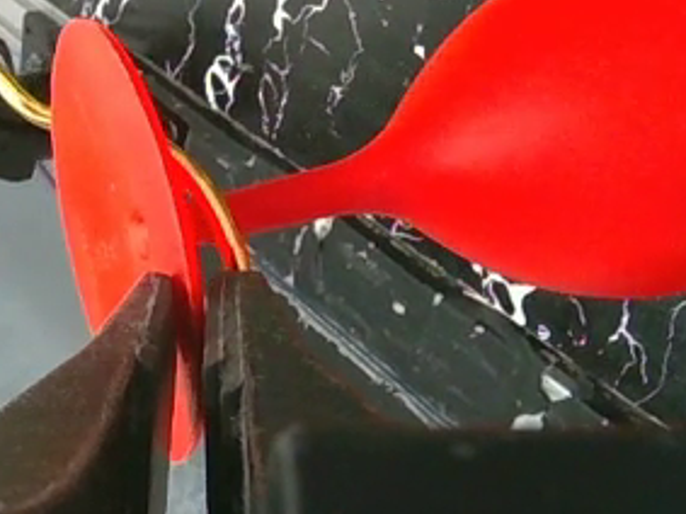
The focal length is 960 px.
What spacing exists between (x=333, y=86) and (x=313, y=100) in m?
0.018

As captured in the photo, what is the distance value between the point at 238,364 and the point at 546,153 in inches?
3.97

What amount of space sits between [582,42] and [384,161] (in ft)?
0.152

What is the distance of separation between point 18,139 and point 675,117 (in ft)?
1.568

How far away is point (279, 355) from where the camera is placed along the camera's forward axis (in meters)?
0.106

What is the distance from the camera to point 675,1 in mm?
195

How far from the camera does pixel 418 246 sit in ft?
1.608

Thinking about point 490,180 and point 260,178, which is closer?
point 490,180

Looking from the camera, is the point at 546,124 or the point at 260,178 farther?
the point at 260,178

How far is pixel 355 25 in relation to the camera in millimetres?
477

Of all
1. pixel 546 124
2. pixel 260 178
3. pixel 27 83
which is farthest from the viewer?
pixel 27 83

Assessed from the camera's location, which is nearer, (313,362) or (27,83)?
(313,362)

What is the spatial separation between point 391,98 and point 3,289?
53.4 cm

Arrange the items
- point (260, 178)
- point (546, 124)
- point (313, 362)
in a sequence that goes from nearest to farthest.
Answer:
point (313, 362) < point (546, 124) < point (260, 178)

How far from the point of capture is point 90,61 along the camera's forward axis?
6.07 inches

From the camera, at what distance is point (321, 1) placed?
19.21 inches

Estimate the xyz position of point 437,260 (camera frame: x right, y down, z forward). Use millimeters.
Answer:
(46, 1, 484)

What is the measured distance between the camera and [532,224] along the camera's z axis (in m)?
0.194

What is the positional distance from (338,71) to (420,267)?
0.360 ft

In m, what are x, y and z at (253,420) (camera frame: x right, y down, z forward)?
(-0.008, 0.015, 0.086)

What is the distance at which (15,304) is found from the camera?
2.807 ft

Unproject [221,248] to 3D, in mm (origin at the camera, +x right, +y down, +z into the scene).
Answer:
(-19, -1, 145)

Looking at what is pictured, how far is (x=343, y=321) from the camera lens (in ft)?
1.791
